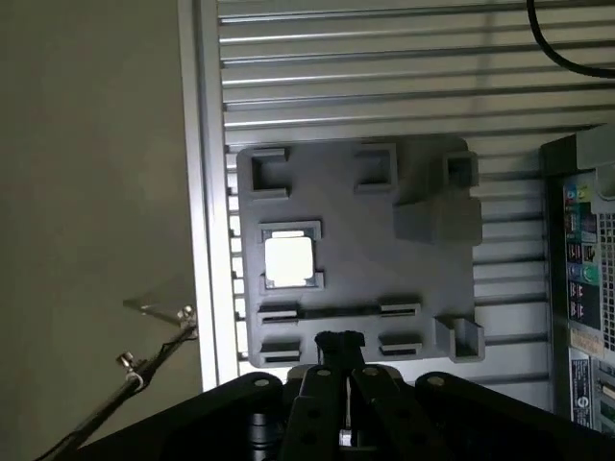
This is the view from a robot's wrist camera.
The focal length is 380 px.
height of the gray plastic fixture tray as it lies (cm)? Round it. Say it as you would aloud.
fifteen centimetres

